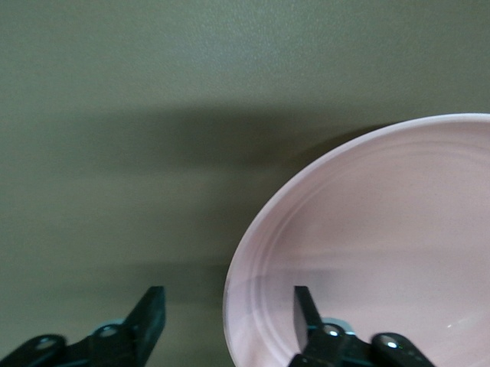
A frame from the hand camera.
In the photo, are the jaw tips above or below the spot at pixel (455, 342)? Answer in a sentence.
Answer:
In the photo, the jaw tips are above the spot at pixel (455, 342).
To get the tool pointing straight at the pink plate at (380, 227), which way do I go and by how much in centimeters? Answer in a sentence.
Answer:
I'd say 7.9 centimeters to the right and 4.2 centimeters up.
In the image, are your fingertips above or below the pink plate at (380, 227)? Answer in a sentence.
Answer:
In the image, the fingertips are below the pink plate at (380, 227).
